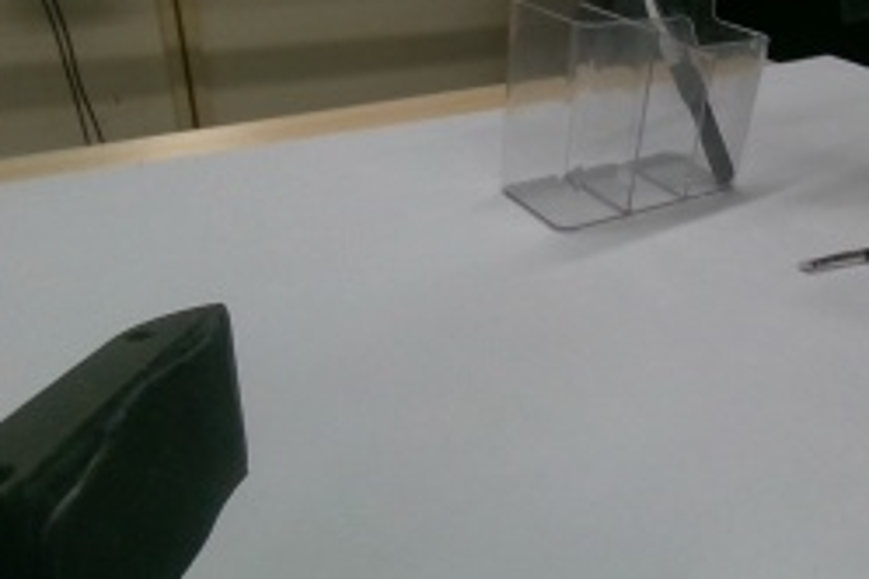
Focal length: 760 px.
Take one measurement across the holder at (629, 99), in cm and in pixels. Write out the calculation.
Actual span ≈ 13.1 cm
Opposite edges: (507, 108), (752, 108)
Span in the image = 752 − 507 = 245 px
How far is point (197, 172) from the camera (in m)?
0.400
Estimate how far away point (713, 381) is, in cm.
27.9
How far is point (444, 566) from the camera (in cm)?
20.3
